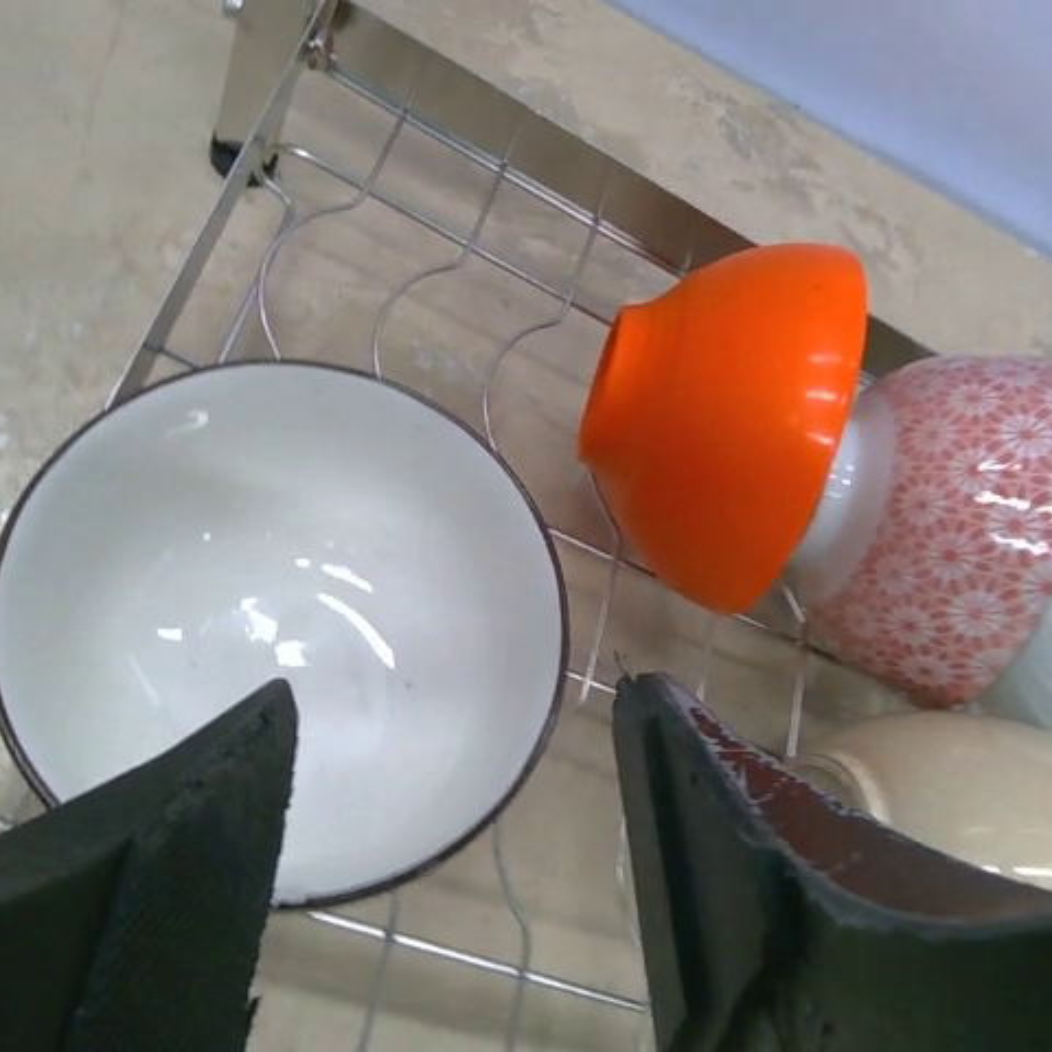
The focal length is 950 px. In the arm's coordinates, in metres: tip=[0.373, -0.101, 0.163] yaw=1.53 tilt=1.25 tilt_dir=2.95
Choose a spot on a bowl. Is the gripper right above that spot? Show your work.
Bowl: at (272, 527)
Where the gripper would land: (359, 753)
Offset right in the picture ≈ -0.024 m
Offset up in the picture ≈ 0.047 m
Picture right, in the arm's axes = (cos(yaw), sin(yaw)) = (cos(1.53), sin(1.53)) = (0.041, 0.999)
Picture up, in the arm's axes = (-sin(yaw), cos(yaw)) = (-0.999, 0.041)
Move = offset right · picture right + offset up · picture up = -0.024 · (0.041, 0.999) + 0.047 · (-0.999, 0.041) = (-0.048, -0.022) m
New position = tip + move = (0.373, -0.101) + (-0.048, -0.022) = (0.325, -0.123) m
Length of the move = √((-0.048)² + (-0.022)²) = 0.053 m
Lined up (within 0.02 m)? 0.053 ≥ 0.02, so no
